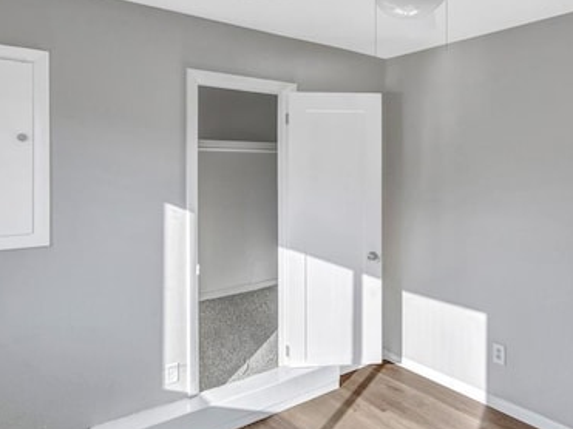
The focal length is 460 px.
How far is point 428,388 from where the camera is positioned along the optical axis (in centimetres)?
321

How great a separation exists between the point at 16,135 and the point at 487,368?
2976 mm

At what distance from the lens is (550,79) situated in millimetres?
2526

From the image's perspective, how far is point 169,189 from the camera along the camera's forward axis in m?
2.69

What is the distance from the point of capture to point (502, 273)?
2.82 metres

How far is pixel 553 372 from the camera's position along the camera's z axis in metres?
2.57

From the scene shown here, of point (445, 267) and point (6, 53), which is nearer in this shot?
point (6, 53)

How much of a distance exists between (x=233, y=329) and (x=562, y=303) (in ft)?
8.84

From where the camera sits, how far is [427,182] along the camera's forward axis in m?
3.30

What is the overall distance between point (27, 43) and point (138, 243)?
3.55 ft

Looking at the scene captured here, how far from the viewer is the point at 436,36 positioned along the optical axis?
9.77 feet

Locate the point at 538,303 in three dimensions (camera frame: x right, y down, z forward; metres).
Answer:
(1.50, 0.53, 2.63)

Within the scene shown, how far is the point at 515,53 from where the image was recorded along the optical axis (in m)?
2.70

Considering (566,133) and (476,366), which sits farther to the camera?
(476,366)

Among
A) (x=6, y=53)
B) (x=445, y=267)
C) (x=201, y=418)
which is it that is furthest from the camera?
(x=445, y=267)

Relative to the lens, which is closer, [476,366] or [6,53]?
[6,53]

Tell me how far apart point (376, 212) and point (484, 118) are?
3.08ft

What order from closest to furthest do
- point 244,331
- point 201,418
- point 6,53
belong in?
point 6,53
point 201,418
point 244,331

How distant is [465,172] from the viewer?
3021 millimetres

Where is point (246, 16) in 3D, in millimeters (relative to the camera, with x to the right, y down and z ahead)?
(-221, -1148, 2707)

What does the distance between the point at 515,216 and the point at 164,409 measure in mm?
2339

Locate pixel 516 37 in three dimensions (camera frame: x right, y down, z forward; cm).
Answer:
(140, -107, 268)

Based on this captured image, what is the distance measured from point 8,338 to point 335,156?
2.06 meters
